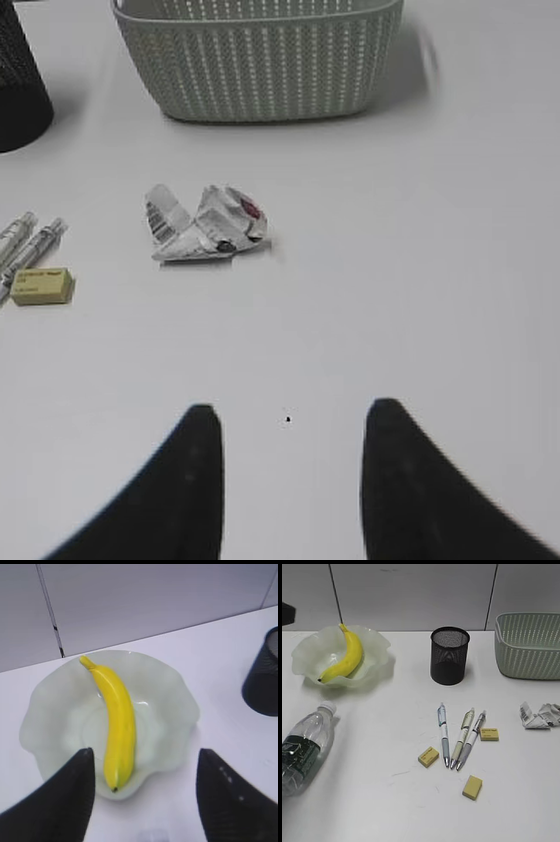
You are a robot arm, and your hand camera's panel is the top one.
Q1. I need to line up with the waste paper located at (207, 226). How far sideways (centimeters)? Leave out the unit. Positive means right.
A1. -4.9

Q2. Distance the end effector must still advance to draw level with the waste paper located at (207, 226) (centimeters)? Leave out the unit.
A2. 32.0

